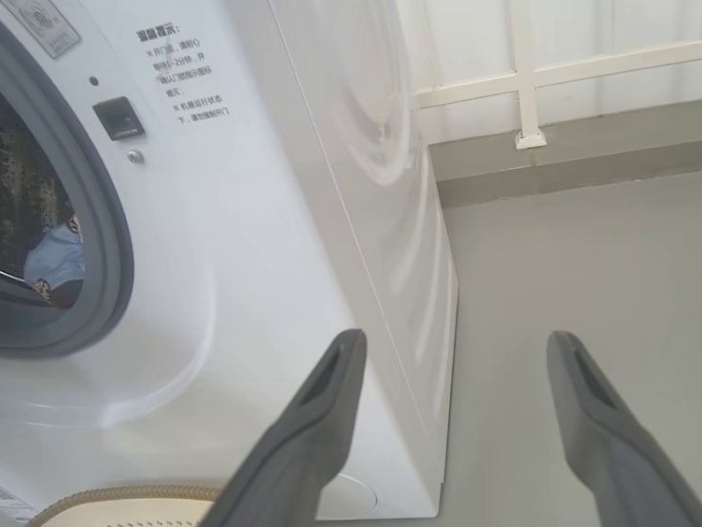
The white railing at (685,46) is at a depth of 792 mm.
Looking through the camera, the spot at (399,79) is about 508 mm away.
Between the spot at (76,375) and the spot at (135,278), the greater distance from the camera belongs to the spot at (76,375).
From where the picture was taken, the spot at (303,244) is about 283 mm away.
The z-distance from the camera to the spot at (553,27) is 862 mm.
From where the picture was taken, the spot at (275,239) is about 286 mm away.
